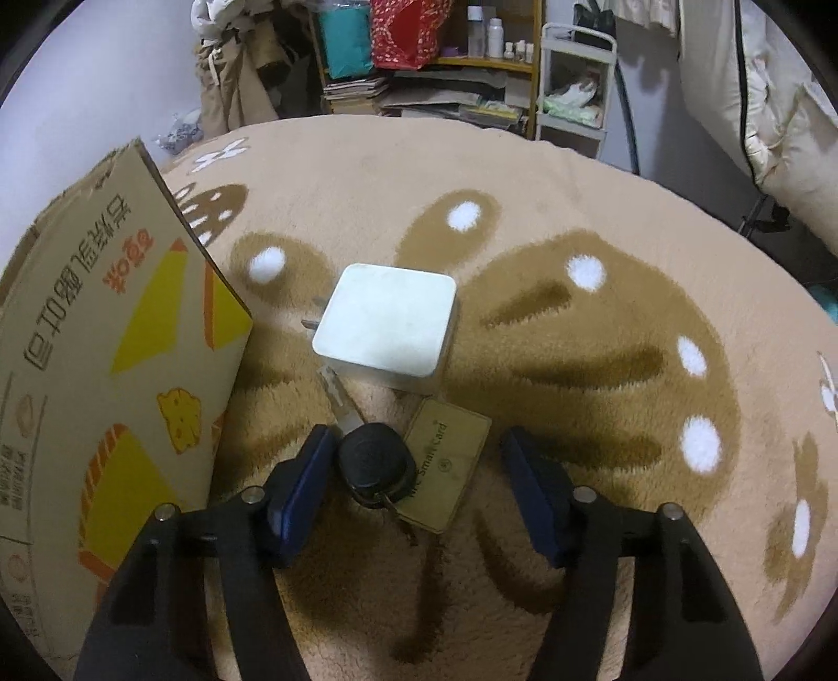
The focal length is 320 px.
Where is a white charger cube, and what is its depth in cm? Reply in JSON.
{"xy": [385, 327], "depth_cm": 12.1}
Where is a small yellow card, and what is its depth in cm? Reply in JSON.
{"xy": [446, 436], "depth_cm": 11.8}
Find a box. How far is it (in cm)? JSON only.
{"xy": [152, 379], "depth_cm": 8.1}
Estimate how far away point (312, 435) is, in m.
0.103
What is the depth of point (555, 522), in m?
0.062
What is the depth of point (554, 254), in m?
0.157
